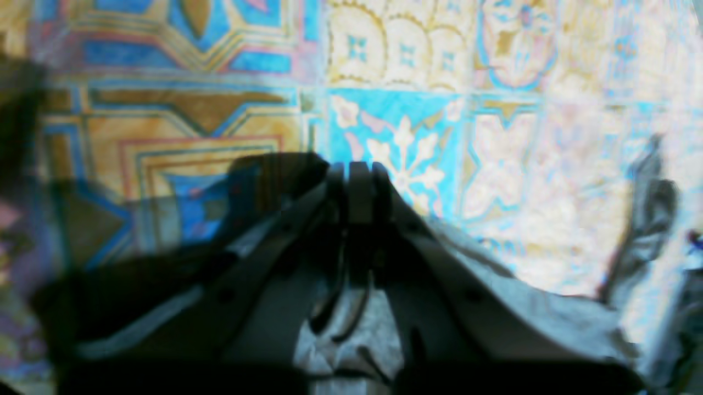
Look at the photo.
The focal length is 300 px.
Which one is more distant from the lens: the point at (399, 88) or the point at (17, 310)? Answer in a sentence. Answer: Of the point at (399, 88) and the point at (17, 310), the camera is farther from the point at (399, 88).
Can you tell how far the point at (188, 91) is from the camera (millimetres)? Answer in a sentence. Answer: The camera is separated from the point at (188, 91) by 99 millimetres.
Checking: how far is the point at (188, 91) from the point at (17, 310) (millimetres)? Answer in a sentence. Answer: Measured point to point, the point at (188, 91) and the point at (17, 310) are 82 millimetres apart.
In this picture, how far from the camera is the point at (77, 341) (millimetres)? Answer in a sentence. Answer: In camera coordinates, the point at (77, 341) has a depth of 93 millimetres.
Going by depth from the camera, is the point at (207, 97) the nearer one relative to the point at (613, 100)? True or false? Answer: True.
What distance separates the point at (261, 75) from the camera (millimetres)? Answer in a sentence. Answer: Measured from the camera, the point at (261, 75) is 111 millimetres away.
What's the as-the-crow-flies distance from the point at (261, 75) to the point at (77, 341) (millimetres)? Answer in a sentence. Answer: Going straight from the point at (261, 75) to the point at (77, 341) covers 107 millimetres.
